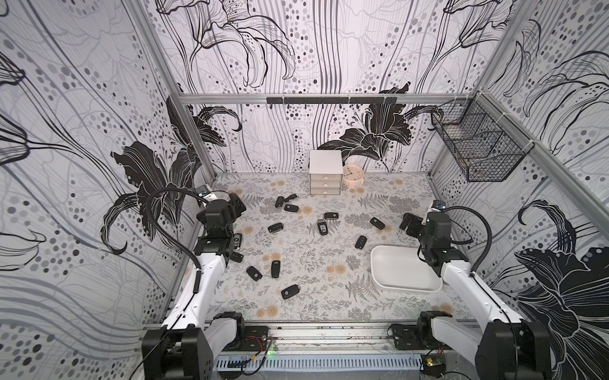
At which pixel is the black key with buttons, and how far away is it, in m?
(278, 226), 1.019 m
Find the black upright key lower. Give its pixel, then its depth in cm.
(275, 264), 90.3 cm
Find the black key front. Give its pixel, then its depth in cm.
(288, 292), 83.4 cm
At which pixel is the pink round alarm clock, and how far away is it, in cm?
(352, 174), 119.8 cm
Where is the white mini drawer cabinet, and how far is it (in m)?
(326, 166), 1.069 m
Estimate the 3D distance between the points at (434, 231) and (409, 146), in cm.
62.8
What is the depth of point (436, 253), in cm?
61.7
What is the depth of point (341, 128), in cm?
107.3
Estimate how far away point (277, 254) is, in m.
0.943
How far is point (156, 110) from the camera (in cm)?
82.5
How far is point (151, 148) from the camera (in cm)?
79.1
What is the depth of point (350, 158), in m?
1.215
